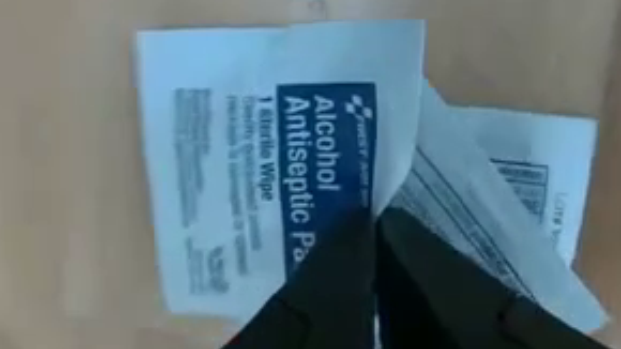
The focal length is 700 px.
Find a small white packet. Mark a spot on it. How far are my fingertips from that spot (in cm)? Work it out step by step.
Where the fingertips would meet: at (390, 250), depth ≈ 10.9 cm
Small white packet: at (279, 108), depth ≈ 11.1 cm
Ahead = object depth - fingertip depth = 11.1 - 10.9 = 0.2 cm
Right of the fingertips ≈ -1.7 cm
Down from the fingertips ≈ -2.2 cm
Straight-line distance = √(ahead² + right² + down²) = √(0.2² + (-1.7)² + (-2.2)²) = 2.8 cm
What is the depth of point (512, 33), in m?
0.106
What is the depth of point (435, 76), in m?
0.109
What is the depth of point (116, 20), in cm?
11.5
